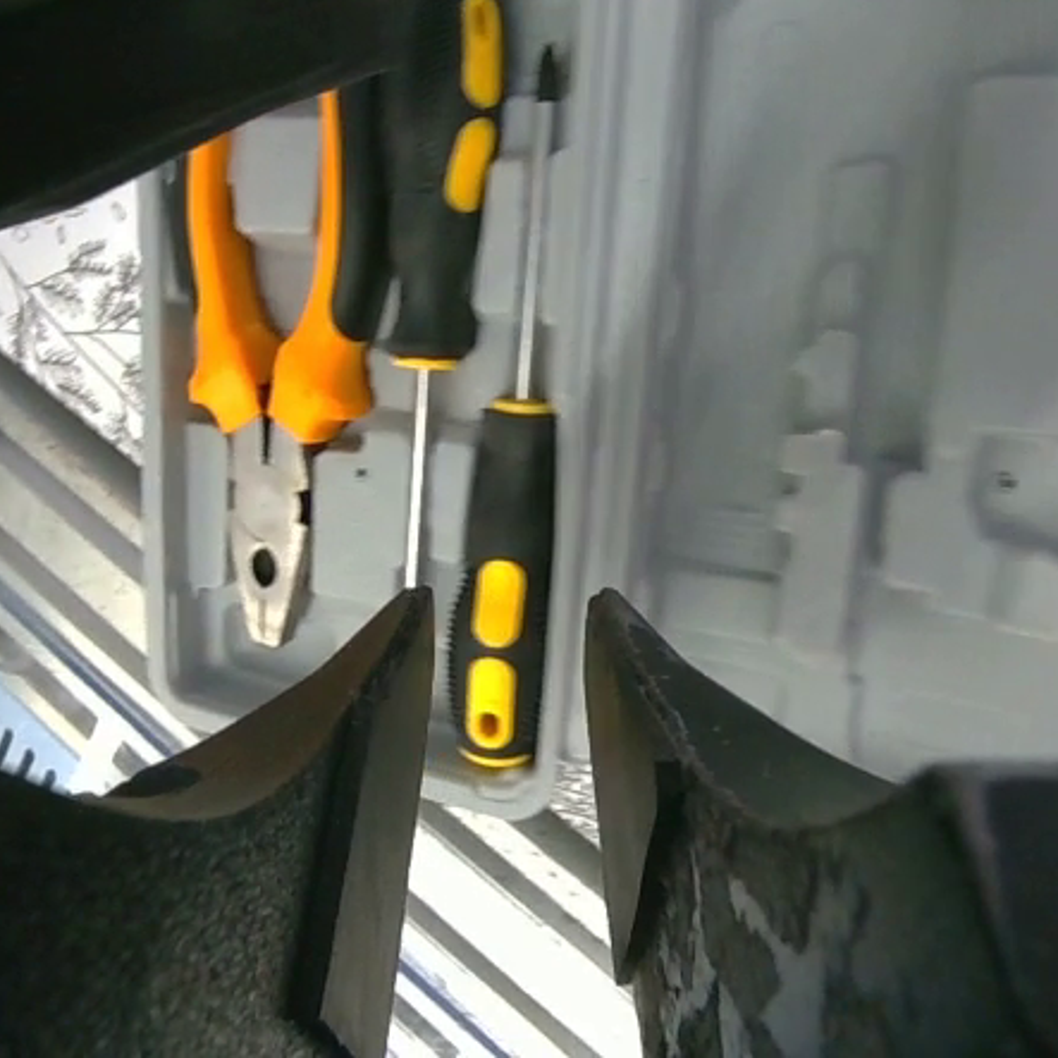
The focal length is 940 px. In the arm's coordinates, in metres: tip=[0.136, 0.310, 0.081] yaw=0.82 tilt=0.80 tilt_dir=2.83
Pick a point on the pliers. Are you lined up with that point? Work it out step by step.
Pliers: at (278, 395)
Where the gripper would land if lowered straight down: (615, 545)
Offset right in the image ≈ -0.082 m
Offset up in the image ≈ 0.030 m
Image right, in the arm's axes = (cos(yaw), sin(yaw)) = (cos(0.82), sin(0.82)) = (0.682, 0.731)
Image up, in the arm's axes = (-sin(yaw), cos(yaw)) = (-0.731, 0.682)
Move = offset right · image right + offset up · image up = -0.082 · (0.682, 0.731) + 0.030 · (-0.731, 0.682) = (-0.078, -0.039) m
Target = tip + move = (0.136, 0.310) + (-0.078, -0.039) = (0.058, 0.271) m
Length of the move = √((-0.078)² + (-0.039)²) = 0.087 m
Lined up (within 0.02 m)? 0.087 ≥ 0.02, so no
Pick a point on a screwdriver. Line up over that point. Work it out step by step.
Screwdriver: at (512, 507)
Where the gripper would land if lowered straight down: (615, 545)
Offset right in the image ≈ -0.023 m
Offset up in the image ≈ 0.007 m
Image right, in the arm's axes = (cos(yaw), sin(yaw)) = (cos(0.82), sin(0.82)) = (0.682, 0.731)
Image up, in the arm's axes = (-sin(yaw), cos(yaw)) = (-0.731, 0.682)
Move = offset right · image right + offset up · image up = -0.023 · (0.682, 0.731) + 0.007 · (-0.731, 0.682) = (-0.021, -0.012) m
Target = tip + move = (0.136, 0.310) + (-0.021, -0.012) = (0.115, 0.298) m
Length of the move = √((-0.021)² + (-0.012)²) = 0.024 m
Lined up to begin with (within 0.02 m)? 0.024 ≥ 0.02, so no
